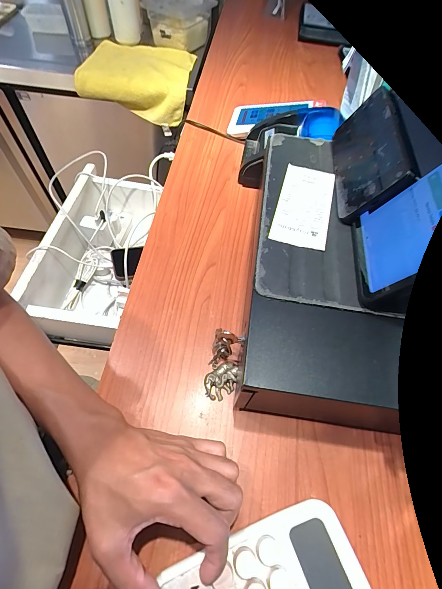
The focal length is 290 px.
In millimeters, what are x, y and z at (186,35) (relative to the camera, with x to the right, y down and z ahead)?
(-91, -677, 771)

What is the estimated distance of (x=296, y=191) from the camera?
13.21 inches

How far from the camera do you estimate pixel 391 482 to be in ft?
0.905

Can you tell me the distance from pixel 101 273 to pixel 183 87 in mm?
529

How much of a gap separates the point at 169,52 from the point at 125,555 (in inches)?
40.49

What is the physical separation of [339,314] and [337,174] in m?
0.182

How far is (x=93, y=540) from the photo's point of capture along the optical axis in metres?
0.200

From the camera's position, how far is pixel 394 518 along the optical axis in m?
0.261

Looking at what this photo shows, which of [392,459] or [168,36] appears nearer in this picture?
[392,459]

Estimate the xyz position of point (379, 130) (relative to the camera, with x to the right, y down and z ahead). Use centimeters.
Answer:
(16.4, -17.0, 30.6)

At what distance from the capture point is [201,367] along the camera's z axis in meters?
0.321

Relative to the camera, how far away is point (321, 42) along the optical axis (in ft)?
2.510

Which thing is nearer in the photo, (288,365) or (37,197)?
(288,365)

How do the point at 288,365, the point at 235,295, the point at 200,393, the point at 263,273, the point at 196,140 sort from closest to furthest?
the point at 288,365, the point at 263,273, the point at 200,393, the point at 235,295, the point at 196,140

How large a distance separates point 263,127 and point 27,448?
511 mm

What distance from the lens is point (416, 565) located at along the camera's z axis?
0.245m

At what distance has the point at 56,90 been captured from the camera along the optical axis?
2.622ft

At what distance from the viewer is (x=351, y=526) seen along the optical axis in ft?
0.844

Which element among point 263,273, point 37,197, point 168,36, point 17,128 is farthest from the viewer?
point 37,197

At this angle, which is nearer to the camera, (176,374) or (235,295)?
(176,374)

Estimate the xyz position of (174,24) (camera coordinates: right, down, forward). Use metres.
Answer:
(-0.123, -0.715, 0.781)

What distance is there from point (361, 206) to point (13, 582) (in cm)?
38.8

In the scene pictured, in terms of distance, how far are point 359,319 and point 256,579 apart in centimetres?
21.4
